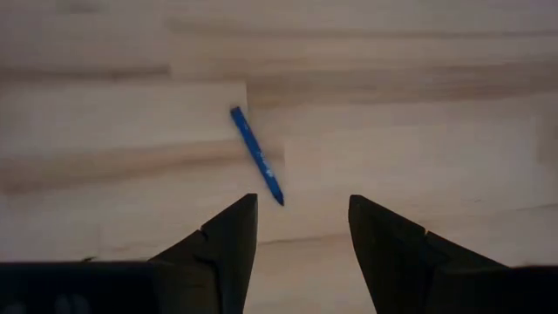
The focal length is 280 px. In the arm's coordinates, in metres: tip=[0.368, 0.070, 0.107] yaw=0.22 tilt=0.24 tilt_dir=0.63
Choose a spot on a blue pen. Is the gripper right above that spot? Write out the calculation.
Blue pen: pixel (256, 153)
Going straight down, the gripper lands at: (261, 147)
Error right in the image ≈ -0.004 m
Error up in the image ≈ -0.004 m
Image right, in the arm's axes = (cos(yaw), sin(yaw)) = (cos(0.22), sin(0.22)) = (0.976, 0.218)
Image up, in the arm's axes = (-sin(yaw), cos(yaw)) = (-0.218, 0.976)
Move = error right × image right + error up × image up = -0.004 × (0.976, 0.218) + (-0.004) × (-0.218, 0.976) = (-0.003, -0.005) m
New position = tip + move = (0.368, 0.070) + (-0.003, -0.005) = (0.365, 0.065) m
Length of the move = √((-0.003)² + (-0.005)²) = 0.006 m
Lined up (within 0.02 m)? 0.006 < 0.02, so yes
